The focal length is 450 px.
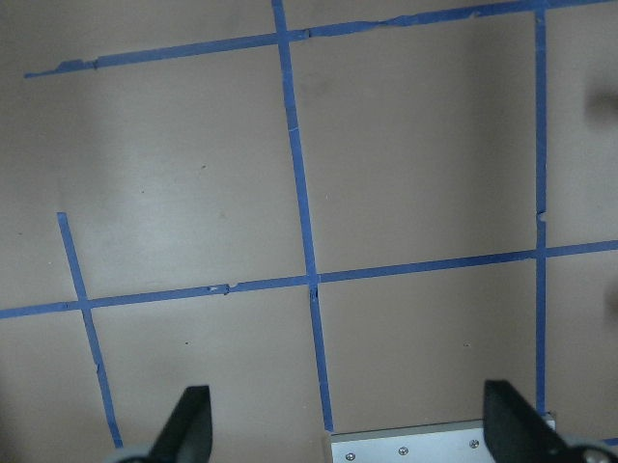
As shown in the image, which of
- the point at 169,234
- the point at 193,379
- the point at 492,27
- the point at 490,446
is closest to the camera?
the point at 490,446

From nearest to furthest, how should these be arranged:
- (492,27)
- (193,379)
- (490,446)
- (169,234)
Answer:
(490,446) < (492,27) < (169,234) < (193,379)

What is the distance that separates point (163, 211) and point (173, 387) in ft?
0.66

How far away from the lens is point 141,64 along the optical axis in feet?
1.39

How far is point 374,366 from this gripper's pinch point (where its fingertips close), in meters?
0.35

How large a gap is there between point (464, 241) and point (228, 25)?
313 mm

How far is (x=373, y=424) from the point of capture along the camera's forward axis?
0.52 metres

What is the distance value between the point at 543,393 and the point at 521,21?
1.287ft

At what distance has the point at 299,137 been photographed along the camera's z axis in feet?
1.44

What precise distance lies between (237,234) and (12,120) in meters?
0.24

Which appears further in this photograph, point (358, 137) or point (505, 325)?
point (505, 325)

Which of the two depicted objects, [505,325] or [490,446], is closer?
[490,446]

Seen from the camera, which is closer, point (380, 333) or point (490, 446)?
point (490, 446)

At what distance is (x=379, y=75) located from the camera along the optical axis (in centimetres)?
42.4

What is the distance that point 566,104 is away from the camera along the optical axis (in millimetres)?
429

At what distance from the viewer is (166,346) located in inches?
19.42

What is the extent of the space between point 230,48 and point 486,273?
340mm

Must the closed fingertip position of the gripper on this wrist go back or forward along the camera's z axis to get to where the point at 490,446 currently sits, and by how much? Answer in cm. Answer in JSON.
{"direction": "back", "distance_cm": 2.0}

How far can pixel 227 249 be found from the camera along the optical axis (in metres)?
0.47

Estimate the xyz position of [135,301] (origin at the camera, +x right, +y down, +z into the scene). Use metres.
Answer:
(-0.188, 0.075, 0.481)

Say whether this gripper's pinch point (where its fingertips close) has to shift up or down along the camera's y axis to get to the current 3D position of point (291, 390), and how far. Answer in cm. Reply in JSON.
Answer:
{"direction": "down", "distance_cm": 12.1}

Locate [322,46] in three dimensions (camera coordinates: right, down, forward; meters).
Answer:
(0.010, -0.172, 0.418)

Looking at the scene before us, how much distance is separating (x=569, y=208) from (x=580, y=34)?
16.5 cm

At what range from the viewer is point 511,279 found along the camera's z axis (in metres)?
0.47

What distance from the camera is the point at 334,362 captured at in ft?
1.63

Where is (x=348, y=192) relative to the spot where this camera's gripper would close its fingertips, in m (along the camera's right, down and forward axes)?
(0.025, -0.097, 0.291)

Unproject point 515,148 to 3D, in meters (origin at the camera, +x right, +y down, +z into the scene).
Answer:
(0.200, -0.082, 0.439)
